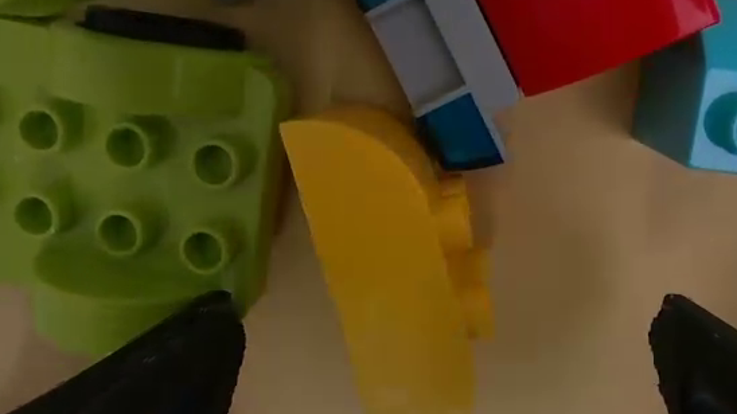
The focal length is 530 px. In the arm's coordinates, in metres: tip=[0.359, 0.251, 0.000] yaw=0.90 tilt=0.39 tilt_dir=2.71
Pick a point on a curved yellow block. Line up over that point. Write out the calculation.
Curved yellow block: at (383, 268)
Spot straight below the gripper: (444, 323)
Offset right in the image ≈ -0.008 m
Offset up in the image ≈ 0.014 m
Image right, in the arm's axes = (cos(yaw), sin(yaw)) = (cos(0.90), sin(0.90)) = (0.622, 0.783)
Image up, in the arm's axes = (-sin(yaw), cos(yaw)) = (-0.783, 0.622)
Move = offset right · image right + offset up · image up = -0.008 · (0.622, 0.783) + 0.014 · (-0.783, 0.622) = (-0.016, 0.002) m
New position = tip + move = (0.359, 0.251) + (-0.016, 0.002) = (0.343, 0.253) m
Length of the move = √((-0.016)² + 0.002²) = 0.016 m
Lined up before the move (within 0.02 m)? 0.016 < 0.02, so yes
